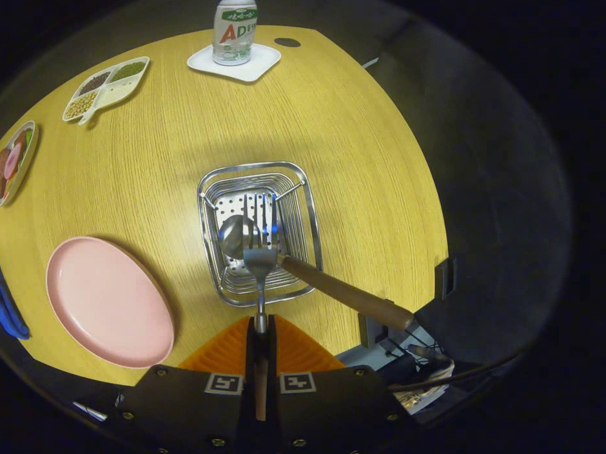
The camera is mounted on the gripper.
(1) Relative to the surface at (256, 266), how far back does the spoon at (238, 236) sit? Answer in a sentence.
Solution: The spoon at (238, 236) sits 2.3 in further back.
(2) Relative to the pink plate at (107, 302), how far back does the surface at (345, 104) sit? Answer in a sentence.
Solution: The surface at (345, 104) sits 5.2 in further back.
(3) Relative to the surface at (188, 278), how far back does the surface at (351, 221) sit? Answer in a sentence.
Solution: The surface at (351, 221) sits 2.7 in further back.
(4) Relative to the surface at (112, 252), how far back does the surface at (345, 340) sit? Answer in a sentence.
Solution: The surface at (345, 340) sits 4.3 in further back.
